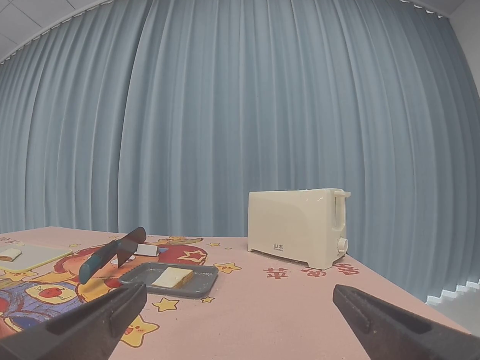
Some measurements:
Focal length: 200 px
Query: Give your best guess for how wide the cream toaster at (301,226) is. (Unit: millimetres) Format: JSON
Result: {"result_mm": 148}
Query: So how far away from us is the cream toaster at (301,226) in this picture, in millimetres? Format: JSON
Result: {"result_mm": 398}
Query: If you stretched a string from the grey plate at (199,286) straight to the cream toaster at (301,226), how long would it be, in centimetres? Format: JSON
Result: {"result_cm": 22.7}
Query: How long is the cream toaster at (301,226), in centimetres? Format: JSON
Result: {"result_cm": 23.3}
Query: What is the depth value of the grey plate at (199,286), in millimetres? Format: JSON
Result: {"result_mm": 298}
